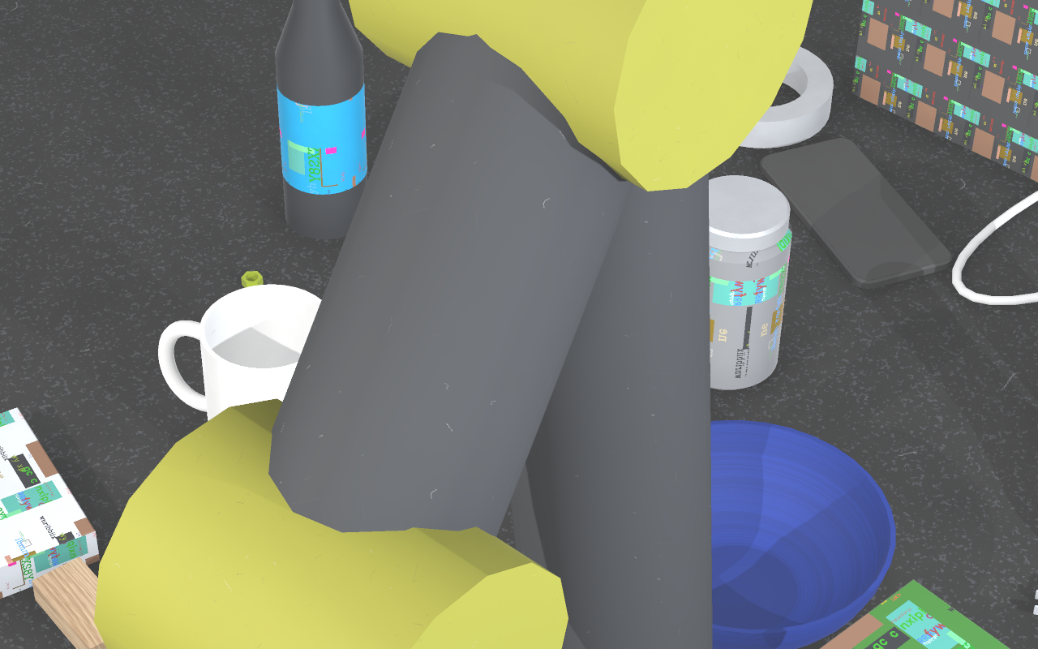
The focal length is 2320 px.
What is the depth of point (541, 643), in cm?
78.6
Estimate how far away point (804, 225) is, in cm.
166.5
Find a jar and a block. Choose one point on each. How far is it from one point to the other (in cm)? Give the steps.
Jar: pixel (746, 278), depth ~ 146.0 cm
Block: pixel (70, 602), depth ~ 135.5 cm
Offset in the image plane ~ 44.8 cm
Depth offset = 146.0 - 135.5 = 10.5 cm
Distance = sqrt(offset in the image plane**2 + depth offset**2) = sqrt(44.8**2 + 10.5**2) = 46.0 cm
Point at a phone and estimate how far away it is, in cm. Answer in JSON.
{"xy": [855, 213], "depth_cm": 166.3}
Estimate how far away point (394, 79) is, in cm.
180.0
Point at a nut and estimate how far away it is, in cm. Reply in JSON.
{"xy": [252, 277], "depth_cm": 160.8}
